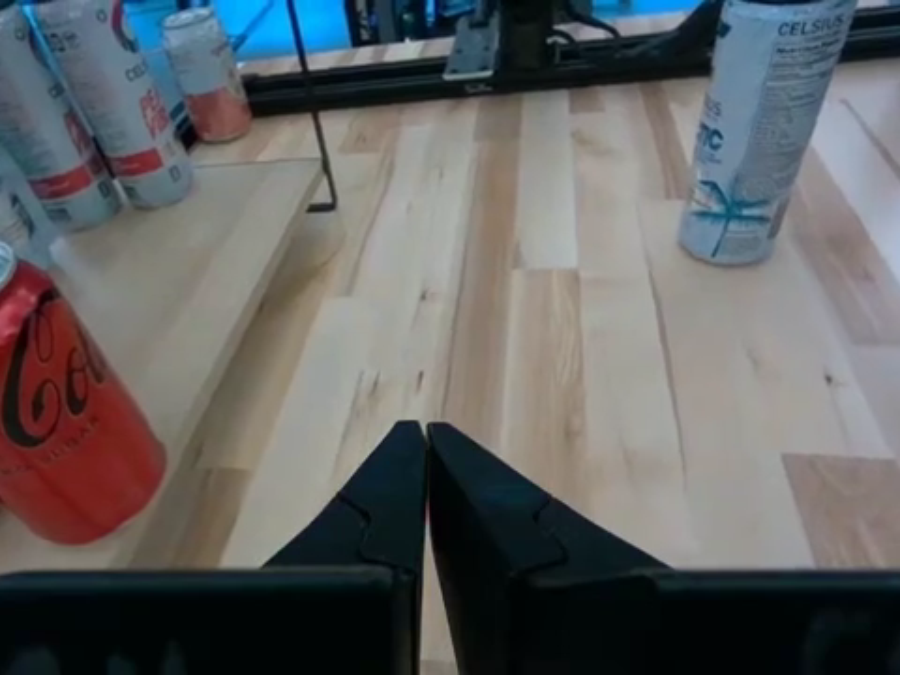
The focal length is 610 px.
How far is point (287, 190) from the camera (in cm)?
47.5
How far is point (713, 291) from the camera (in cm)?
37.8
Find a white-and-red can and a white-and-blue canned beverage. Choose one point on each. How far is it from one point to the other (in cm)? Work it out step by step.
White-and-red can: pixel (120, 105), depth ≈ 42.7 cm
White-and-blue canned beverage: pixel (779, 45), depth ≈ 29.6 cm
Offset in the image plane ≈ 37.8 cm
Depth offset = 42.7 - 29.6 = 13.1 cm
Total distance = sqrt(offset in the image plane^2 + depth offset^2) = sqrt(37.8^2 + 13.1^2) = 40.0 cm
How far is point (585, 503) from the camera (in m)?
0.289
